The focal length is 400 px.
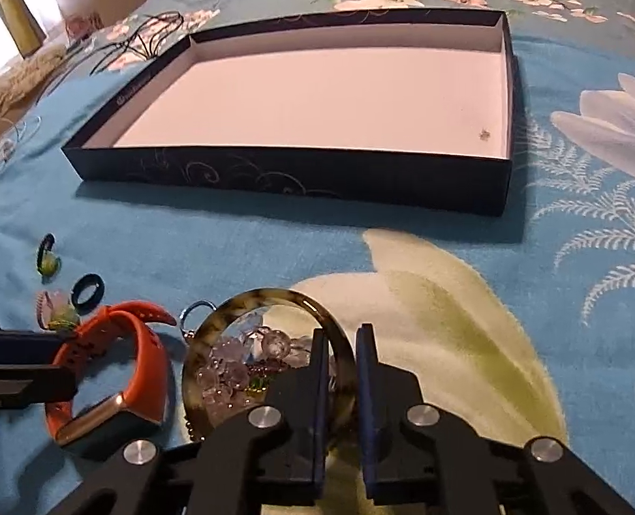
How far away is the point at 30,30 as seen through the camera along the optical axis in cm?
170.8

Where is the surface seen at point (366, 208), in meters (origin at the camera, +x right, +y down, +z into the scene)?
(0.023, -0.023, 0.185)

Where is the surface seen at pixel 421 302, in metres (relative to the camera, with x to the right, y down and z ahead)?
(0.039, 0.017, 0.148)

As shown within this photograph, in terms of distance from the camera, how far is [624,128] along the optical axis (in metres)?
0.18

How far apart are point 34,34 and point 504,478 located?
2.85 meters

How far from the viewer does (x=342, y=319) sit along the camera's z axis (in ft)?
0.50

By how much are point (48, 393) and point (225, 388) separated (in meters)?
0.09

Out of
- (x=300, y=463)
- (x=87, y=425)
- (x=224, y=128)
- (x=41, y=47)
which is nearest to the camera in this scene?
(x=300, y=463)

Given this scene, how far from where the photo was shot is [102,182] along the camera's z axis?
0.26m

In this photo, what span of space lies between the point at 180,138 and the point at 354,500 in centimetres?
25.2

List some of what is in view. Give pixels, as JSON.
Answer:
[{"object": "bangle", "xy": [264, 313]}]

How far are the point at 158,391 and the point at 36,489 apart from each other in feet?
0.30

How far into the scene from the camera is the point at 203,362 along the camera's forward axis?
13.6 cm

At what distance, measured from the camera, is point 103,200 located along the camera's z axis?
0.25 m

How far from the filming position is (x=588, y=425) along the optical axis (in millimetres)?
101

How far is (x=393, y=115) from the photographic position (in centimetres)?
22.5

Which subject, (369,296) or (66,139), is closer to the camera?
(369,296)

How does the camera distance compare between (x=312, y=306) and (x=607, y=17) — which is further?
(x=607, y=17)
